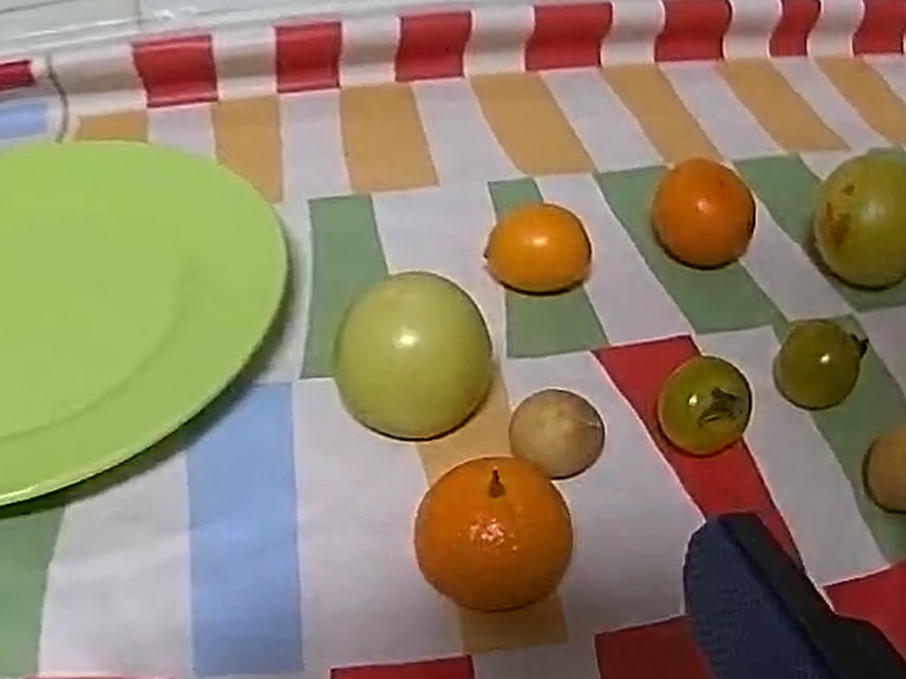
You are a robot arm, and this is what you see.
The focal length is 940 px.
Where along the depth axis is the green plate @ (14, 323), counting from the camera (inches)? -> 13.7 inches.
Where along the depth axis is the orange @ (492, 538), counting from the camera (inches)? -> 8.7 inches.
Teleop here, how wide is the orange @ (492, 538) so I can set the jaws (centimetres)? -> 4.0 centimetres.
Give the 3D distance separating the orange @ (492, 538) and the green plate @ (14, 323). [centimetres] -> 20.8 centimetres.
